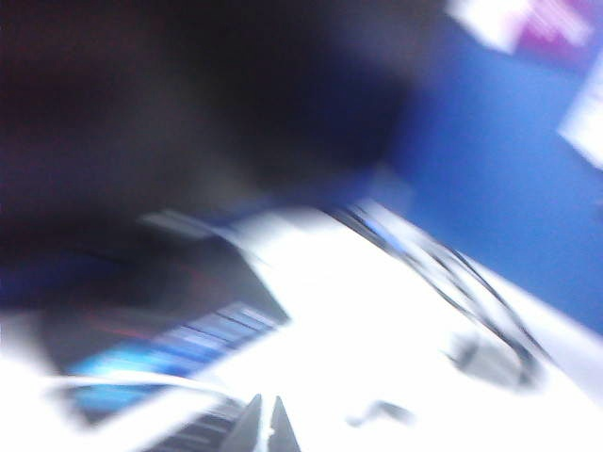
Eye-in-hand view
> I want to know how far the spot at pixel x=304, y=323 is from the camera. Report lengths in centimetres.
47.9
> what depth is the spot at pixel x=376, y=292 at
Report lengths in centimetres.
54.2
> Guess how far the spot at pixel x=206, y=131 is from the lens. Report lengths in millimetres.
361
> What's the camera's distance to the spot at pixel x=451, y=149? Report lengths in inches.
28.7
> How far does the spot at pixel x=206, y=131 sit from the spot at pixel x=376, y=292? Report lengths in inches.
11.7
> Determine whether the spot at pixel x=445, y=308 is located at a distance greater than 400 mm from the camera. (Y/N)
Y
